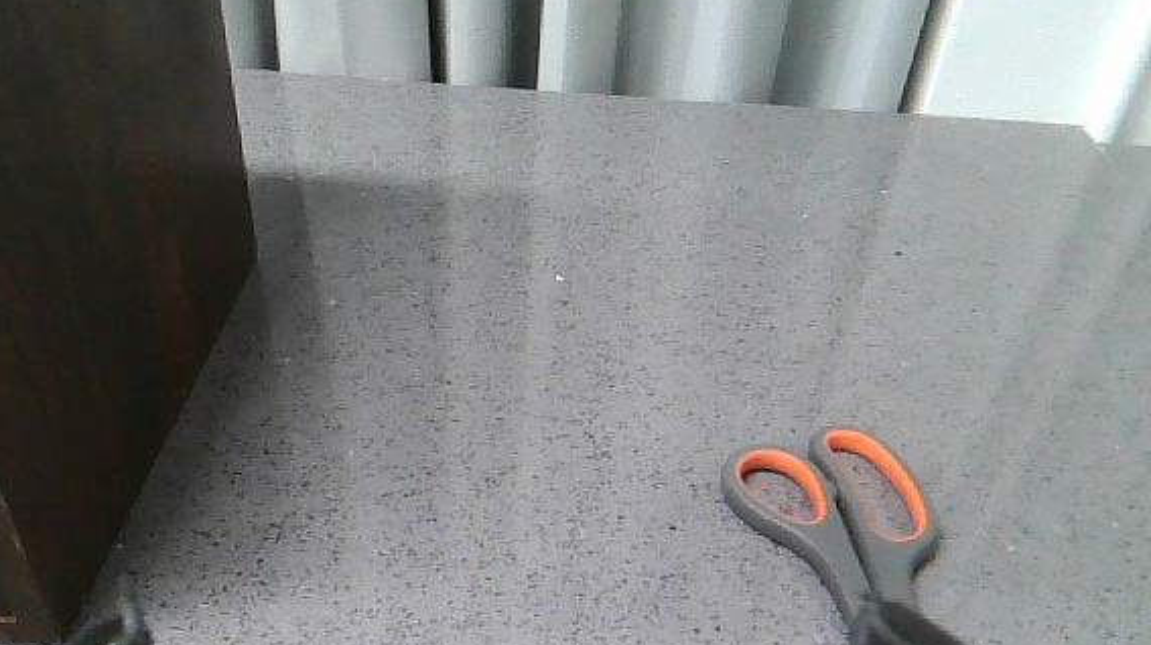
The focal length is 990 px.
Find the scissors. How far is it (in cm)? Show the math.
Position in the image: (869, 562)
Opposite edges: (780, 448), (912, 580)
Size in pixels = √((912 − 780)² + (580 − 448)²) = 187 px
Real size ≈ 7.3 cm
Depth = focal length × real size ÷ size in pixels = 990 × 7.3 ÷ 187 = 38.6 cm
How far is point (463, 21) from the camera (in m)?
0.685
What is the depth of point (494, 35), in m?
0.694
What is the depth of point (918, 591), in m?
0.366
